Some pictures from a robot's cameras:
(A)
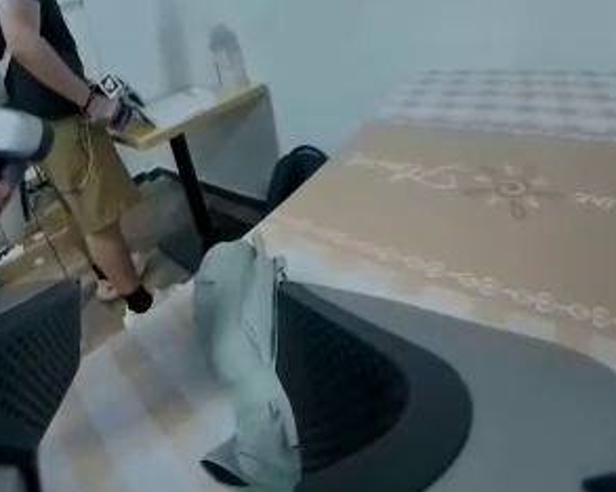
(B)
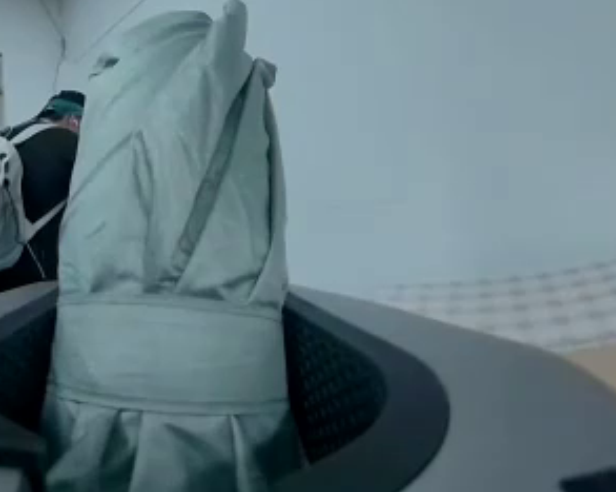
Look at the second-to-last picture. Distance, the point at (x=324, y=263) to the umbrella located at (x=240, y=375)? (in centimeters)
About 16.9cm.
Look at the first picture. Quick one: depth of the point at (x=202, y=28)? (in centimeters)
About 107.9cm.
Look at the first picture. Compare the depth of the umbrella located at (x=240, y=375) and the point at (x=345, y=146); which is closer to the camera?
The umbrella located at (x=240, y=375).
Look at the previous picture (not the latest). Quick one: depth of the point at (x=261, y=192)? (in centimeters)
About 160.4cm.
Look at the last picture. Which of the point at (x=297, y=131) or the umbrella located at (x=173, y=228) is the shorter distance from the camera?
The umbrella located at (x=173, y=228).
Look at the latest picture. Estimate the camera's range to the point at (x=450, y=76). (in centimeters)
About 82.1cm.
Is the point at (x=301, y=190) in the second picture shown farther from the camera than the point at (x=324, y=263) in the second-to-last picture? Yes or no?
Yes.
